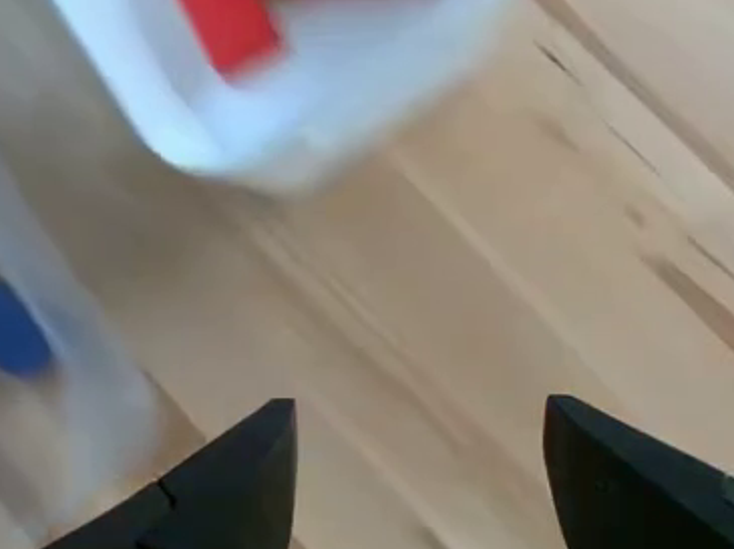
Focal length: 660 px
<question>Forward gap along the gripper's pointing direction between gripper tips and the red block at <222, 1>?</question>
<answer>approximately 19.5 centimeters</answer>
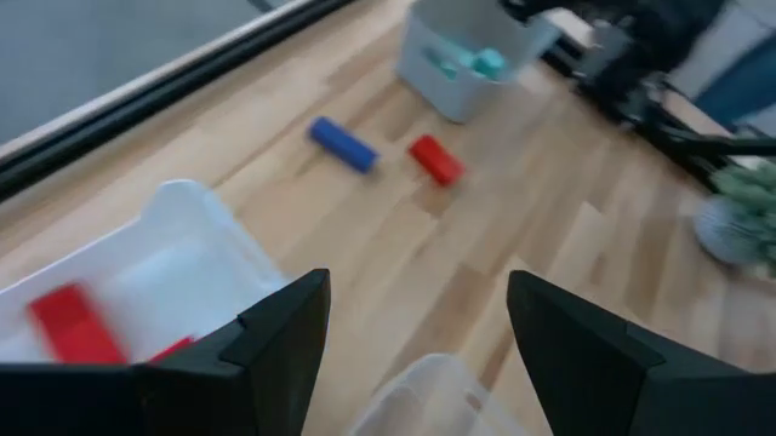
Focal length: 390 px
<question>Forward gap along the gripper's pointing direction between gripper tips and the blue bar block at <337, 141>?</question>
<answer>approximately 31.8 centimeters</answer>
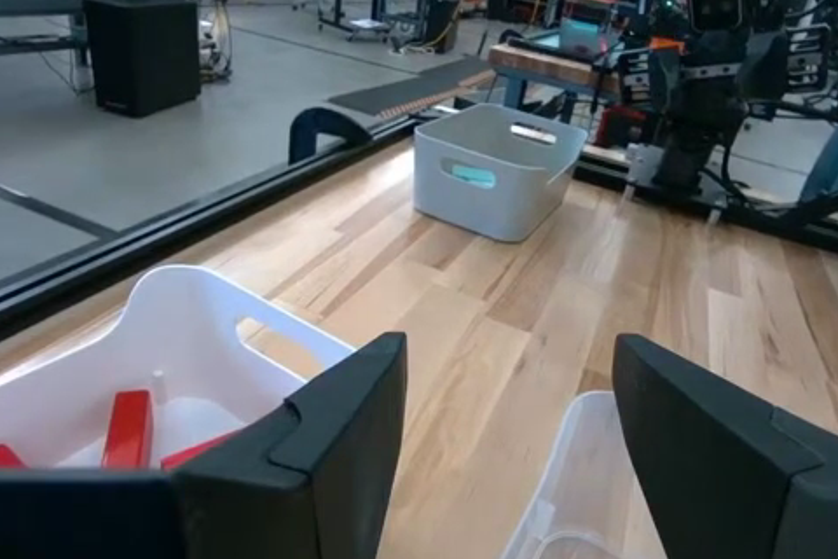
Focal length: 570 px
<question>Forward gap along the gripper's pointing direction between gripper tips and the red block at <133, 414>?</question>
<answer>approximately 12.6 centimeters</answer>
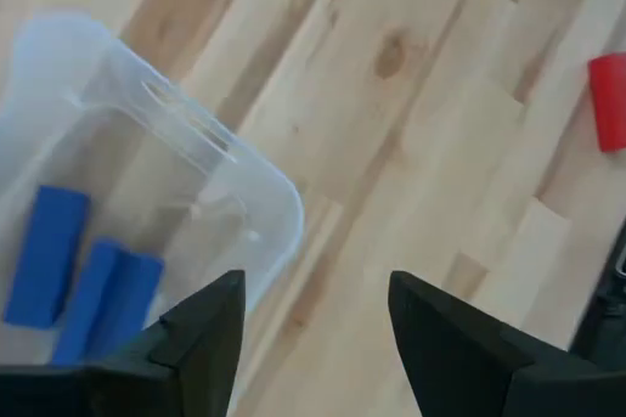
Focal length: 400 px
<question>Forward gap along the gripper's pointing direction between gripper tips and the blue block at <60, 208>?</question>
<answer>approximately 10.1 centimeters</answer>
